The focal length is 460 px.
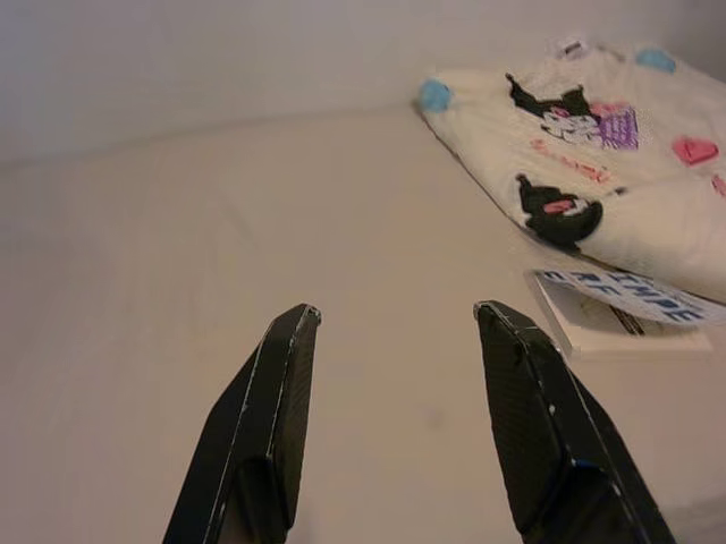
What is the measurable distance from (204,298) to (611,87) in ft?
3.05

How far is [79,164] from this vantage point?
0.86 meters

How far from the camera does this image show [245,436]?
0.225 ft

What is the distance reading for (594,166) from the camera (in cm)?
78.0

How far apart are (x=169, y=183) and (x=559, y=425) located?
0.85m

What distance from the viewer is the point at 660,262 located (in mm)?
619

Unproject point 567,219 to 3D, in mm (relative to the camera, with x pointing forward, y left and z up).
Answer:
(649, -280, 73)

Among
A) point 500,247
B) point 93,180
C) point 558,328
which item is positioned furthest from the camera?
point 93,180

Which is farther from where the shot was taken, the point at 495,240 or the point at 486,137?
the point at 486,137

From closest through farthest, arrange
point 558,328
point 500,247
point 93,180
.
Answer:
point 558,328
point 500,247
point 93,180

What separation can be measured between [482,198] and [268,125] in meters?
0.45

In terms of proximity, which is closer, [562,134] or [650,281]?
[650,281]

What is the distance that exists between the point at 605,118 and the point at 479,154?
0.32 metres

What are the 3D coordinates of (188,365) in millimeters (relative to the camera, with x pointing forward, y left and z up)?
(543, 209, -111)

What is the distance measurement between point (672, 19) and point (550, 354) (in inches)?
51.29

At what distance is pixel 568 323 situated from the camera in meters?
0.56

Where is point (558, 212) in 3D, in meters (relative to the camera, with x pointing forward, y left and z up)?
(0.663, -0.273, 0.084)

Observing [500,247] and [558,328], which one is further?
[500,247]

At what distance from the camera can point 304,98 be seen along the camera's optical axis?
3.068 ft

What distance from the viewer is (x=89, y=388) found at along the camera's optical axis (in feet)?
1.75

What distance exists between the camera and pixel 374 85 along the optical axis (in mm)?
959

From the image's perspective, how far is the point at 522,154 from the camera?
788 millimetres

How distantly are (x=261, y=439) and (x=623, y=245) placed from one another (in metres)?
0.67
